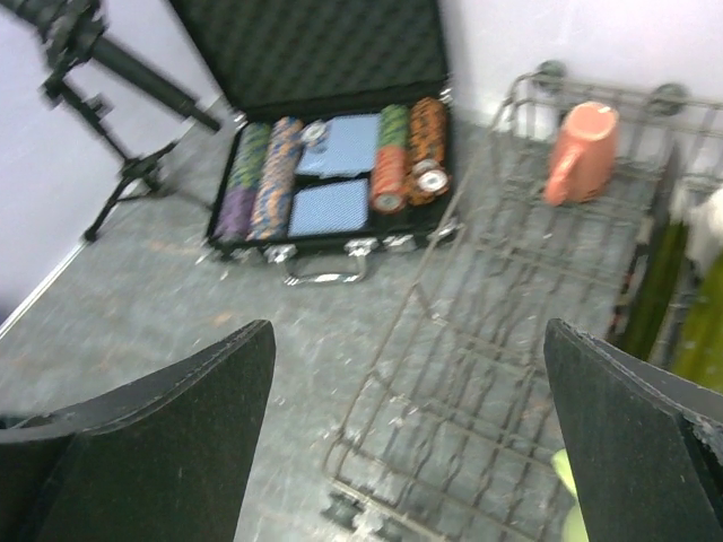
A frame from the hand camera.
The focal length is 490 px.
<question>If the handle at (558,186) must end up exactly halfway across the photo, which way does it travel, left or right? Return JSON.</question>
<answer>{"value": "left"}</answer>
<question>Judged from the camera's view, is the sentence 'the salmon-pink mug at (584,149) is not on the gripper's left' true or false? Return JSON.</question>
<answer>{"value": "true"}</answer>
